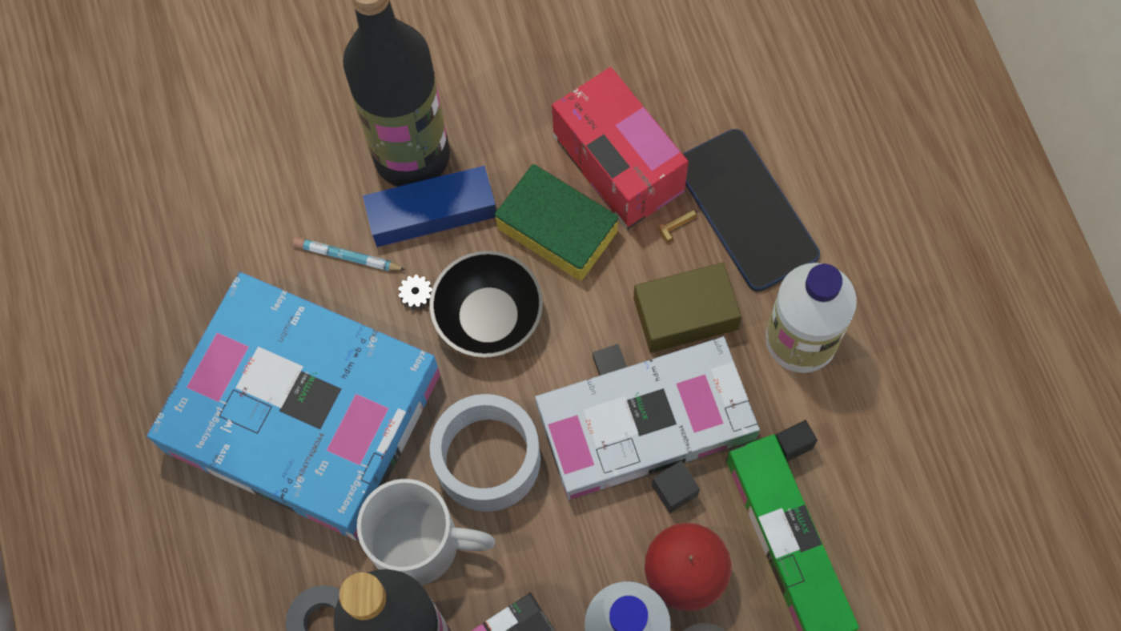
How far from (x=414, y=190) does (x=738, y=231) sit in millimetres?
310

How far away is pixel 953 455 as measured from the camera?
4.492ft

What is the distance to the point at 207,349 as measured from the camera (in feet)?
4.455

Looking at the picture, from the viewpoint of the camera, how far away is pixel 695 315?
137.9cm

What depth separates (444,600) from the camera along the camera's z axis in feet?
4.381

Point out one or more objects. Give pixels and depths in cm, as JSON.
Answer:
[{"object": "block", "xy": [796, 440], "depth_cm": 134.2}, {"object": "box", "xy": [295, 403], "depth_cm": 133.9}]

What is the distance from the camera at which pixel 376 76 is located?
4.193 feet

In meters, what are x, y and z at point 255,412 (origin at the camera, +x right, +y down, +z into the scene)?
(-0.270, 0.086, 1.337)

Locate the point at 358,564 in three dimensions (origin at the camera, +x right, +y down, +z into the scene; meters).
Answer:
(-0.180, 0.222, 1.348)

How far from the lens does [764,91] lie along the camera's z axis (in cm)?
149.7

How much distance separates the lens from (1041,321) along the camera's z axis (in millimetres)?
1410

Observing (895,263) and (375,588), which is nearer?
(375,588)

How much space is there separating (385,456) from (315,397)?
8.2 cm

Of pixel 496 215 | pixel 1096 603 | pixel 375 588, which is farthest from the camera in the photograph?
pixel 496 215

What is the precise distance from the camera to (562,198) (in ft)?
4.675

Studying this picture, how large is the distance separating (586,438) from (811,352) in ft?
0.702

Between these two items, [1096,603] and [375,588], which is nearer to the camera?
[375,588]

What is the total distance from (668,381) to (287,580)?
1.255ft
